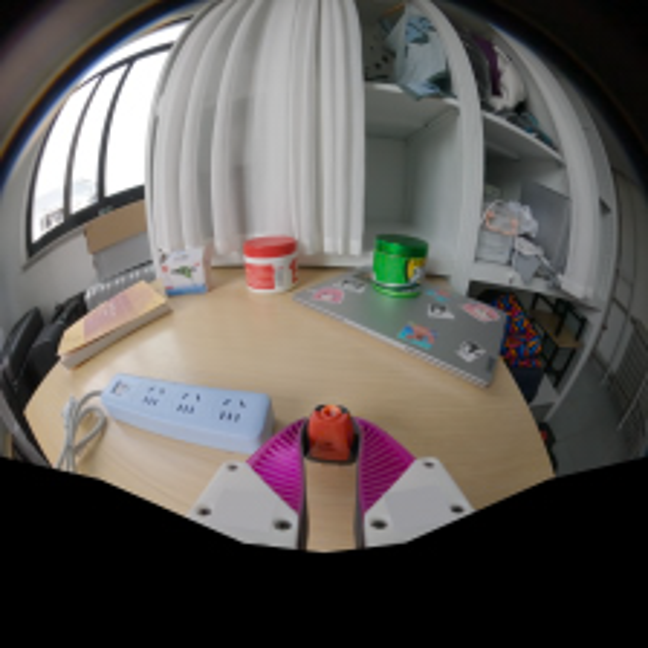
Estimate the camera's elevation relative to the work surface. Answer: About 18.4 cm.
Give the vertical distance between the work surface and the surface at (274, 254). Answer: About 7.4 cm.
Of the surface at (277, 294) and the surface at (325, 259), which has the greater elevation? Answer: The surface at (325, 259).
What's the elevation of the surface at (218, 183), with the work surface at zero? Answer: About 20.9 cm.
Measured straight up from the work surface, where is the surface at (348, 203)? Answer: About 15.2 cm.
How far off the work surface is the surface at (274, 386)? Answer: About 0.0 cm.
